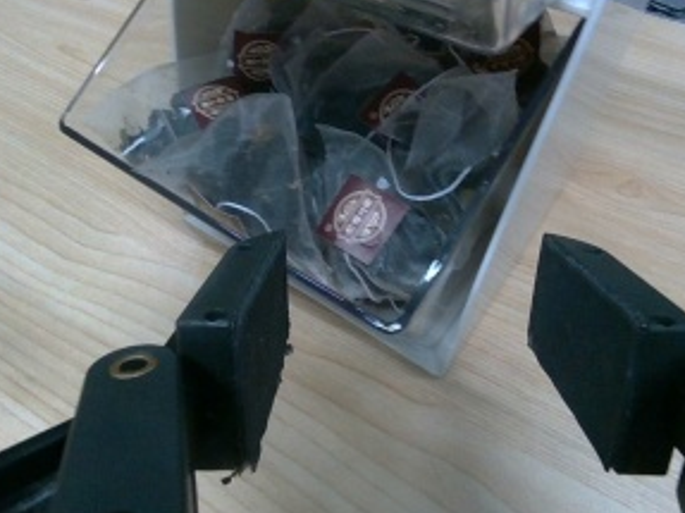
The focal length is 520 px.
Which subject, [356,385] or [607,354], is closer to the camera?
[607,354]

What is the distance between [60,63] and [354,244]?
27.3 centimetres

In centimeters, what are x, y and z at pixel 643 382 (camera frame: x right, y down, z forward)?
(4.2, 1.8, 7.1)

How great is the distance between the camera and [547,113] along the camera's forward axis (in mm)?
124

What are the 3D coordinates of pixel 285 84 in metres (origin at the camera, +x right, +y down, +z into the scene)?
(-0.018, -0.054, 0.163)

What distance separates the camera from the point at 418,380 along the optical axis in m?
0.192

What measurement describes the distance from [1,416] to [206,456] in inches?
5.92

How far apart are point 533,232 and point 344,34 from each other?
0.121 meters

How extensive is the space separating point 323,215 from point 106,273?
12.2cm

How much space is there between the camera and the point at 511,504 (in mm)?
166

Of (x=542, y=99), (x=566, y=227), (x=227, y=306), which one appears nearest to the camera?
(x=227, y=306)

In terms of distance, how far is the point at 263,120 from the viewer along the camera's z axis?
15.4 cm

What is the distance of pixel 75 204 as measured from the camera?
9.74 inches

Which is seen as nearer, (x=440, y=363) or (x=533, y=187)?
(x=533, y=187)

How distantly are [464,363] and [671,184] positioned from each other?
15.3 centimetres

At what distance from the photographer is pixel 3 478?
0.063 metres

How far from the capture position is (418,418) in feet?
0.601

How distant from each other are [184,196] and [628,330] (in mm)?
118

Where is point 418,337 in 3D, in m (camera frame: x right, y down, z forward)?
(0.028, 0.029, 0.188)

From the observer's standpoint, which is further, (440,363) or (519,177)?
(440,363)

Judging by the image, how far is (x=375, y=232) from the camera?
14.3 centimetres

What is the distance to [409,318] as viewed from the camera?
0.142 meters

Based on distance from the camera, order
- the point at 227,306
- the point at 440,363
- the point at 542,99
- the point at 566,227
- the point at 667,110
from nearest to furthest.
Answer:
1. the point at 227,306
2. the point at 542,99
3. the point at 440,363
4. the point at 566,227
5. the point at 667,110
